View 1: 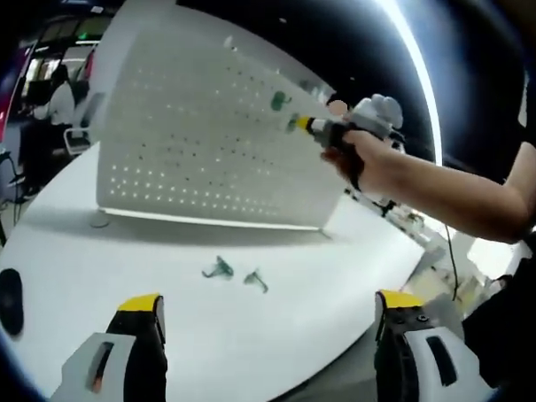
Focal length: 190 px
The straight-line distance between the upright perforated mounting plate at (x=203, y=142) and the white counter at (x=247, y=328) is 32.6 centimetres.
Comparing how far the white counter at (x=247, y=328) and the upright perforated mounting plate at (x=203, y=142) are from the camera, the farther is the upright perforated mounting plate.
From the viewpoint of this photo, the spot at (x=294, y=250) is 47.3 centimetres away.
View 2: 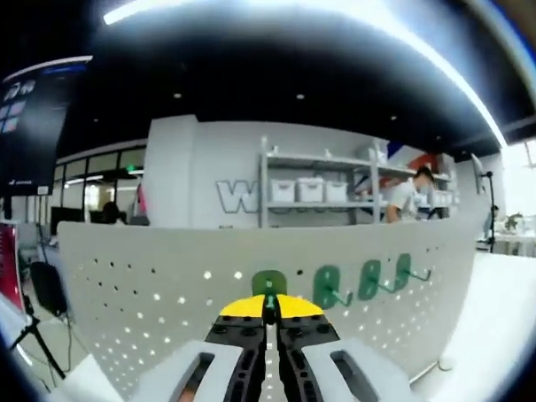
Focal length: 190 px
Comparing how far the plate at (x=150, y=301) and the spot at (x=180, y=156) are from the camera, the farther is the spot at (x=180, y=156).
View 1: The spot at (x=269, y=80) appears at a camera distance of 33.1 centimetres.
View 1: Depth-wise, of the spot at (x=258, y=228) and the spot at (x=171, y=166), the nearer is the spot at (x=171, y=166).
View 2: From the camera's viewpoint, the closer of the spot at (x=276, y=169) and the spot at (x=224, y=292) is the spot at (x=224, y=292).
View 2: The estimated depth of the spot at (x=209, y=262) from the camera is 14.1 centimetres.
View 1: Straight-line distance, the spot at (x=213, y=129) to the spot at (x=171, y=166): 10.7 centimetres.
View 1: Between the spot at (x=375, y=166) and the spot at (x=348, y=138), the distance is 6.7 centimetres.
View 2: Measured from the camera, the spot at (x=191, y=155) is 245.2 centimetres away.
